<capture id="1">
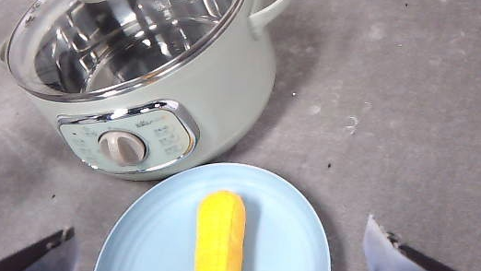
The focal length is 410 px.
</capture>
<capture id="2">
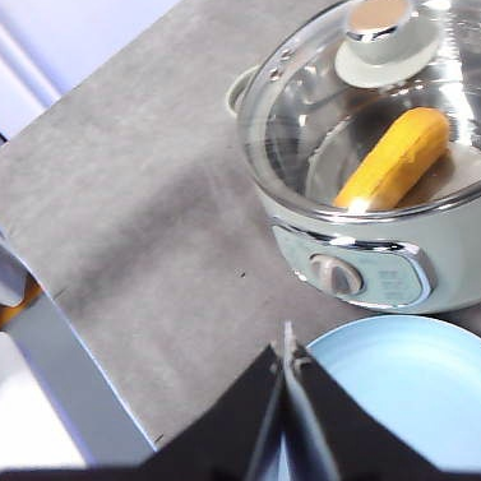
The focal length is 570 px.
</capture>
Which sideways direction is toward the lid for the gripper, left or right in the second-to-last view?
left
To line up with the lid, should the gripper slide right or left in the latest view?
right
